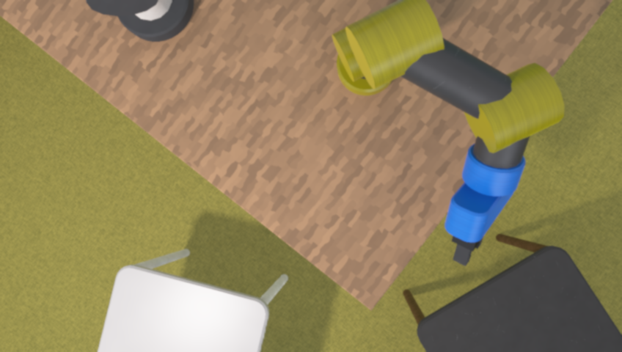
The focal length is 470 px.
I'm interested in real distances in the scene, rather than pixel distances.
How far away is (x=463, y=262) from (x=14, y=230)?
1.776m

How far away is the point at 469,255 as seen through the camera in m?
0.713

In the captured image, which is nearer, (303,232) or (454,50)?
(454,50)

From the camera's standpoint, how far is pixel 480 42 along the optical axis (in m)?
0.842

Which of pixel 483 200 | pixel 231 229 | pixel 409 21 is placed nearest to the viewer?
pixel 409 21

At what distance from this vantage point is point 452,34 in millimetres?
848

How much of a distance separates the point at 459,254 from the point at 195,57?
0.585 meters

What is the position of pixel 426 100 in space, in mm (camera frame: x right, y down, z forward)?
(207, -134, 847)

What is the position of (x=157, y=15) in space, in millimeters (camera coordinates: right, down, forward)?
(-277, -289, 854)

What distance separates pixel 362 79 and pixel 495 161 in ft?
0.996

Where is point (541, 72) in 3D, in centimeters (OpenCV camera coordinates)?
(27.0, -12.0, 55.3)

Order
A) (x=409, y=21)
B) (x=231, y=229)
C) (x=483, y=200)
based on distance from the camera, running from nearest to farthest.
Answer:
(x=409, y=21) < (x=483, y=200) < (x=231, y=229)

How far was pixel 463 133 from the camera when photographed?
83.8cm

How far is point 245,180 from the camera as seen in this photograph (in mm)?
872

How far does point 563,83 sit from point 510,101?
131.6 centimetres

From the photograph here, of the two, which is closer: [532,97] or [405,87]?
[532,97]

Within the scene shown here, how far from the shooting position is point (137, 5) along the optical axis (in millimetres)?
766

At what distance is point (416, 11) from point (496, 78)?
0.126 metres

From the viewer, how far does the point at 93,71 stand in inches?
35.78

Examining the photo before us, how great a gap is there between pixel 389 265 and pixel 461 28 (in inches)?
17.47

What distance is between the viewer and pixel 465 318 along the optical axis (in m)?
1.218

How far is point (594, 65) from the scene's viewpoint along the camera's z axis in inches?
65.25

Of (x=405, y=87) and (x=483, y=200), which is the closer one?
(x=483, y=200)
